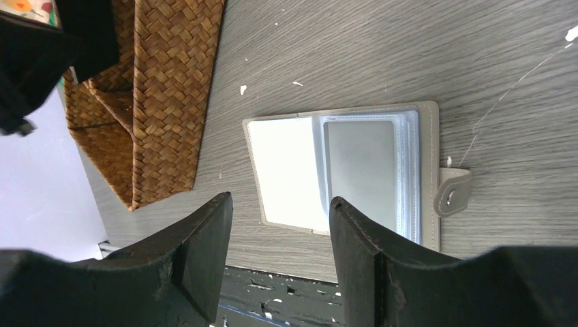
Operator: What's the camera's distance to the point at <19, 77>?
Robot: Approx. 21.5 cm.
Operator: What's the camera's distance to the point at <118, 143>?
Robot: Approx. 41.7 cm.
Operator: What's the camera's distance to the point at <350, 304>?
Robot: Approx. 10.1 cm.
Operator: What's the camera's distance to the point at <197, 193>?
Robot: Approx. 37.4 cm.
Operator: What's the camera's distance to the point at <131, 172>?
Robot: Approx. 37.5 cm.
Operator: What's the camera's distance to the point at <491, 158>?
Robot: Approx. 16.4 cm.
